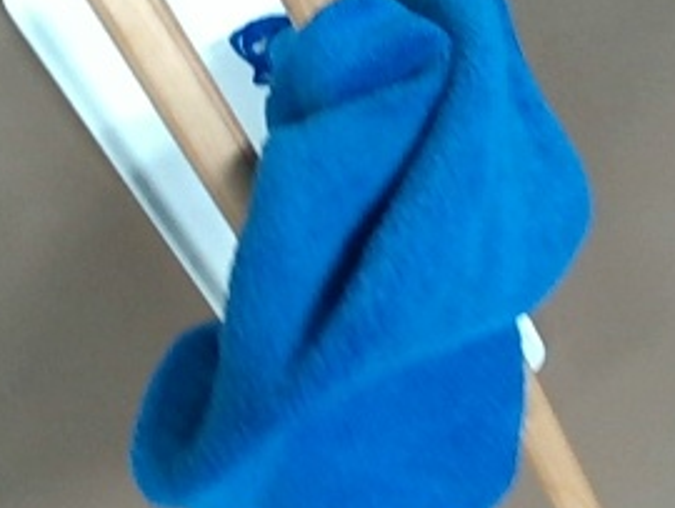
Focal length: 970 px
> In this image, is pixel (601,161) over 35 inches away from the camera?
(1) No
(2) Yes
(1)
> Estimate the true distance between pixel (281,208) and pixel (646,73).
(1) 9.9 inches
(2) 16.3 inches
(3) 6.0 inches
(1)
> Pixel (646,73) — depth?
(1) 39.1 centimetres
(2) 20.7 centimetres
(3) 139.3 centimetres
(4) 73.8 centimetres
(1)
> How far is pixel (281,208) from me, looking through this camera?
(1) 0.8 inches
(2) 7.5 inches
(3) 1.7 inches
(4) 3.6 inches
(2)
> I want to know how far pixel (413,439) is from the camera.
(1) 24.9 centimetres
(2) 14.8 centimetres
(1)
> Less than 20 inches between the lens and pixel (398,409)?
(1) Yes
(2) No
(1)
